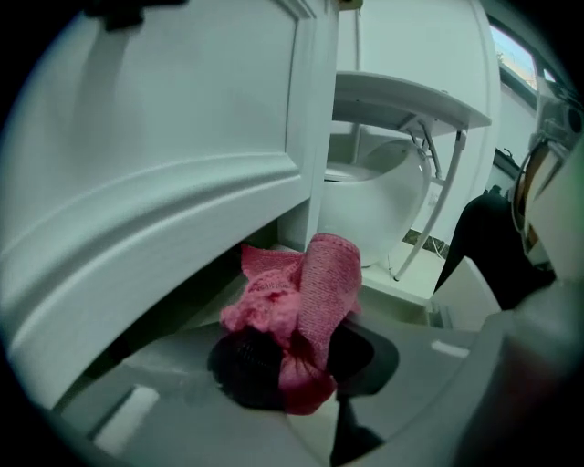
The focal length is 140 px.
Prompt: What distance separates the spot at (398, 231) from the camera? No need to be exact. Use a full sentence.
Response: Relative to the camera, the spot at (398, 231) sits at a depth of 49 cm.

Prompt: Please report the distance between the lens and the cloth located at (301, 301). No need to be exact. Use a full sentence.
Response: The cloth located at (301, 301) appears at a camera distance of 7 cm.

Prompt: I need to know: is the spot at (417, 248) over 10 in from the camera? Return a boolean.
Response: True

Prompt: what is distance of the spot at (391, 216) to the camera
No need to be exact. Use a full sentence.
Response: In camera coordinates, the spot at (391, 216) has a depth of 46 cm.

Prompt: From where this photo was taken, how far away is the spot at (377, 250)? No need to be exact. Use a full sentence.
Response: From the lens, the spot at (377, 250) is about 56 cm away.

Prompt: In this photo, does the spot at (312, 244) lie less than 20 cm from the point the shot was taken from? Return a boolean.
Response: True

